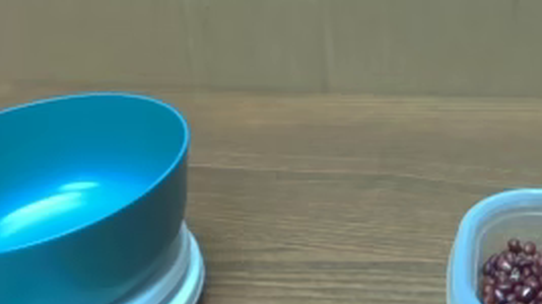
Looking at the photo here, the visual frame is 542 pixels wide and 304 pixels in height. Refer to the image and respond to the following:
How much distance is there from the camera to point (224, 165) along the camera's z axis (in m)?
0.553

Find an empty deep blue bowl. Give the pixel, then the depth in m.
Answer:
[31,203], 0.428 m

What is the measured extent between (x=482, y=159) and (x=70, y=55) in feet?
1.546

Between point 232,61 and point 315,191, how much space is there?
0.235 metres

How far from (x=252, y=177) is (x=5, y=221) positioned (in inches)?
7.35

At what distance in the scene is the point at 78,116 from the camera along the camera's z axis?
42.9 centimetres

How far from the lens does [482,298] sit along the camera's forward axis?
310mm

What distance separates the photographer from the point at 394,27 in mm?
609

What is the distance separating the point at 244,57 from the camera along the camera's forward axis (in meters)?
0.676

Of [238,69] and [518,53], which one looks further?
[238,69]

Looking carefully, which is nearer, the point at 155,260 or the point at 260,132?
the point at 155,260

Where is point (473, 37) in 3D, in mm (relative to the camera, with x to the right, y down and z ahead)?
(186, -105, 588)

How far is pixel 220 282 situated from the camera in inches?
16.40

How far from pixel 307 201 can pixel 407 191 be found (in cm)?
7.3

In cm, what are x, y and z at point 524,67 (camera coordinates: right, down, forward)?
(23.2, -7.7, 58.6)

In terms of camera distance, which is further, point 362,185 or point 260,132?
point 260,132

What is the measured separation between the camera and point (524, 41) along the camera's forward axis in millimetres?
575

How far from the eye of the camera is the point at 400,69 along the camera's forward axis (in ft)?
2.055
